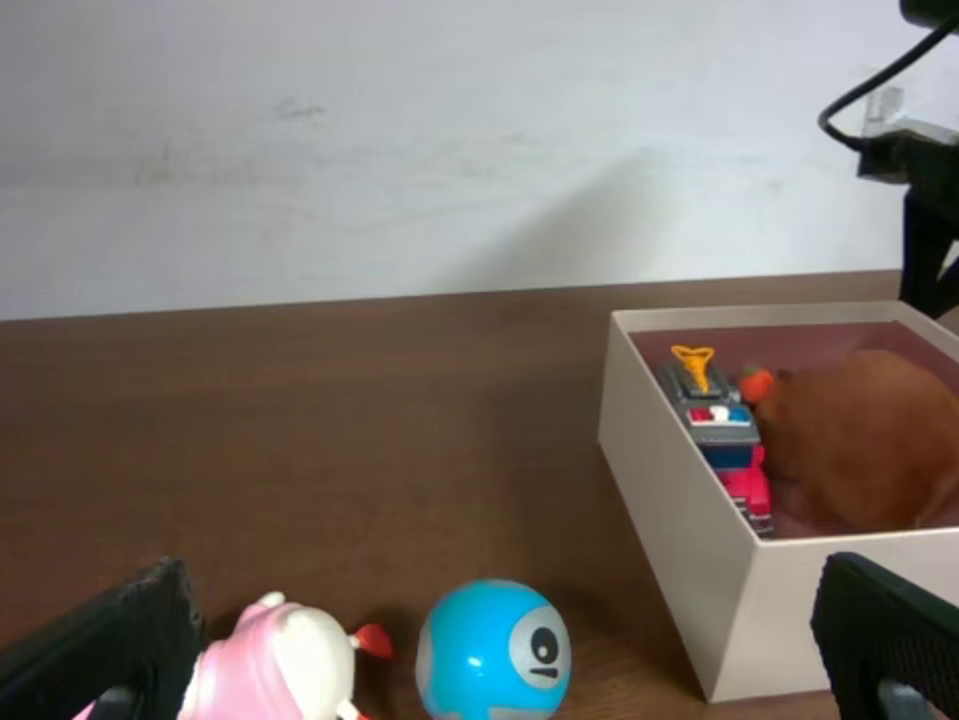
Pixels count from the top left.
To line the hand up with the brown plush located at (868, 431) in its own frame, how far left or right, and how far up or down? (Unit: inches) right: 7.1 inches and down: 4.1 inches
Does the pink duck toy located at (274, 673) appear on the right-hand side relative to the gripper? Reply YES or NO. NO
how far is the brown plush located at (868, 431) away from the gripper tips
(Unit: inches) about 11.6 inches
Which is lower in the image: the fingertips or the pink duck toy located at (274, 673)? the pink duck toy located at (274, 673)
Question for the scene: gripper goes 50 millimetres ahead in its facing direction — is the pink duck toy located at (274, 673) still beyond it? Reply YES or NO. YES
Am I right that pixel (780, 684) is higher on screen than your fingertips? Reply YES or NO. NO
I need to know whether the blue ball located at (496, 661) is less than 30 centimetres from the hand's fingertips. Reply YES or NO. YES
